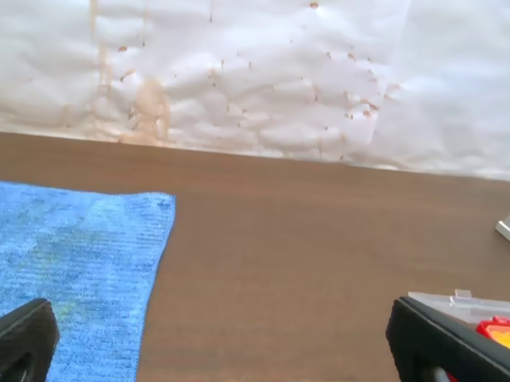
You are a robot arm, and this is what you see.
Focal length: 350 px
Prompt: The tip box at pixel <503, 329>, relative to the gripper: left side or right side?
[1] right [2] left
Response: 1

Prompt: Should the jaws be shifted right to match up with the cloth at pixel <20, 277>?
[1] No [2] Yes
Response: 1

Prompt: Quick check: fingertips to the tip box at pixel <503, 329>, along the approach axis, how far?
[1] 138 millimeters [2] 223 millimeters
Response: 1

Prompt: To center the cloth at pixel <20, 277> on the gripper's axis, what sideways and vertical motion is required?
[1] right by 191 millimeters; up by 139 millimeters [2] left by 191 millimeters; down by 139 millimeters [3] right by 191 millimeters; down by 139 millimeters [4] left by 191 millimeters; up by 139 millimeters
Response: 2

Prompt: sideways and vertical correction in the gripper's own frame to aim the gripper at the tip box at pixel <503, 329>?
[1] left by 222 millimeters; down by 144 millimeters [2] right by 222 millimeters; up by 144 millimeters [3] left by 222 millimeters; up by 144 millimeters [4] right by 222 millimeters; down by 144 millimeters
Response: 4

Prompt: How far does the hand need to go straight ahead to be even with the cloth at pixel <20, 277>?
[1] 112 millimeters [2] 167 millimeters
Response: 2

